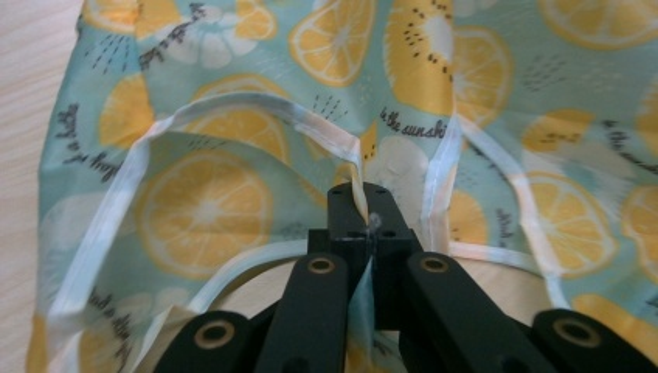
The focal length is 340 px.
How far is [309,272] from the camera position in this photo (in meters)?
0.069

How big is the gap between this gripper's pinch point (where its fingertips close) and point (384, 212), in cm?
2.4

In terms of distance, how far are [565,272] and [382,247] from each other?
0.306 ft

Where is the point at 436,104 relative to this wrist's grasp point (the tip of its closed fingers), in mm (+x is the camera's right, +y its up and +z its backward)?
(30, 37, -9)

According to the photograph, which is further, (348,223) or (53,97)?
(53,97)

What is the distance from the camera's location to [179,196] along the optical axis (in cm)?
12.4

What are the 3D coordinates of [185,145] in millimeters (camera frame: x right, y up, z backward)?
(-55, 16, -130)

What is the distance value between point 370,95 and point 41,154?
0.131 metres

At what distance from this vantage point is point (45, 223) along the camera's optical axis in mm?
106

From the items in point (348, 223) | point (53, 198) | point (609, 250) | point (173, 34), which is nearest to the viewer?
point (348, 223)

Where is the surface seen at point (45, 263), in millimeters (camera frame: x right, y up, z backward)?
(-83, -22, -97)

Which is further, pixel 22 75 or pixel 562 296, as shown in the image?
pixel 22 75

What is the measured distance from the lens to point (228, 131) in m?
0.136

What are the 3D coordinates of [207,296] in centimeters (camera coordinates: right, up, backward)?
(-3.9, -3.5, -10.6)

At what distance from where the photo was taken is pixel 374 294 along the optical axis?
0.081 metres

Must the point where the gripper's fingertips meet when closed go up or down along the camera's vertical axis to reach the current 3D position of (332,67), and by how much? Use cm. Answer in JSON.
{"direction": "up", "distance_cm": 6.5}

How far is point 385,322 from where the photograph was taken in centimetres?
8.1

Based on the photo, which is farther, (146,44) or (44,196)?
(146,44)

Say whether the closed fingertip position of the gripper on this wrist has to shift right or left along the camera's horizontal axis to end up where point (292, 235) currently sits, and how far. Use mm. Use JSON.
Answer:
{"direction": "left", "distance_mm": 23}

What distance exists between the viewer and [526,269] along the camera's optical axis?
12.9 cm

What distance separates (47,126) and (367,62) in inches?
5.37

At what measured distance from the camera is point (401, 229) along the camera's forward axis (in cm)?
8.3

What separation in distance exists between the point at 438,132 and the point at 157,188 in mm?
103

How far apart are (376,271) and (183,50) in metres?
0.134

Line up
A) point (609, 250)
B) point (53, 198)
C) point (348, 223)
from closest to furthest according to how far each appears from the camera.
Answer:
point (348, 223) → point (53, 198) → point (609, 250)

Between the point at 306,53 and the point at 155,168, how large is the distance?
0.088 meters

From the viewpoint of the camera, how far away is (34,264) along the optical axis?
0.103 m
